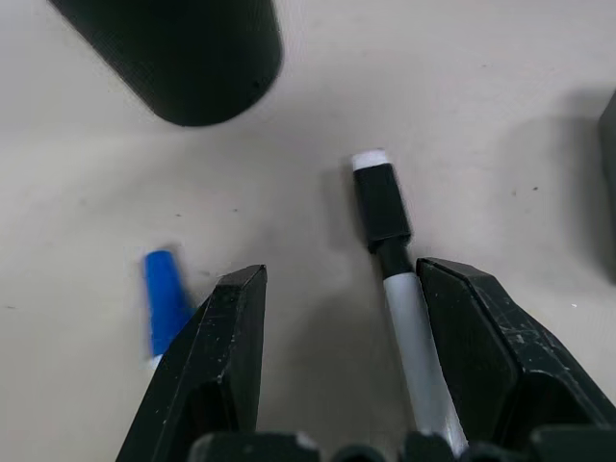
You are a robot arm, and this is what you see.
Between point (294, 313) and point (173, 342), the more distant from the lens is point (294, 313).
Between point (307, 74) and the blue-capped marker seen at (163, 298), the more distant from the lens is point (307, 74).
Between point (545, 185) and point (530, 346), the more distant from the lens is point (545, 185).
The distance between the lens and the black-capped marker seen at (391, 250) is 11.2 cm.
The estimated distance from point (339, 229) to point (307, 74) is 6.7 cm.
